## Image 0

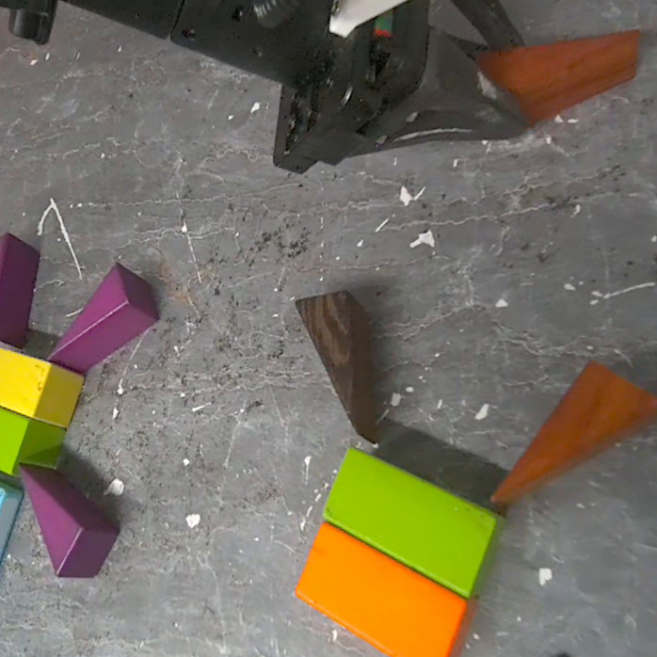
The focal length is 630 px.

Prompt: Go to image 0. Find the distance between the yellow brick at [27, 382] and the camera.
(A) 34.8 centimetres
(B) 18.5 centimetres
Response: A

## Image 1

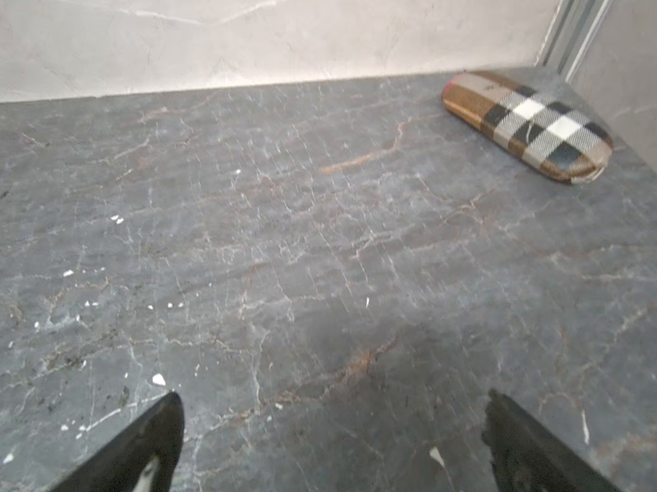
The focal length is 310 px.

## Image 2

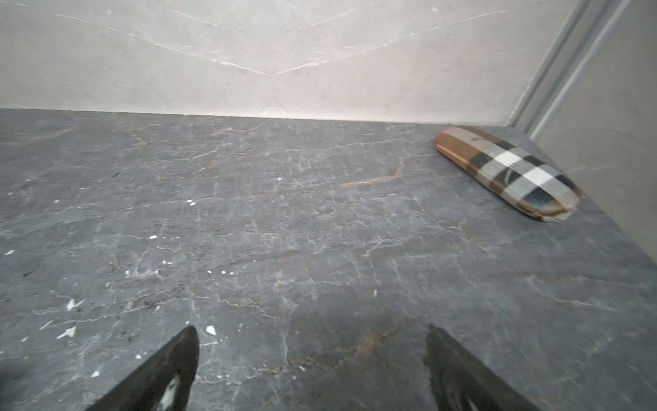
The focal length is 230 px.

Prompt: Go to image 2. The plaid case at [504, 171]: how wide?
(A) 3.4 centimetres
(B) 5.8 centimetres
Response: B

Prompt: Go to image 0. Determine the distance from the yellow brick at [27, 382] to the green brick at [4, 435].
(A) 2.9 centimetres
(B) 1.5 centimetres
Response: A

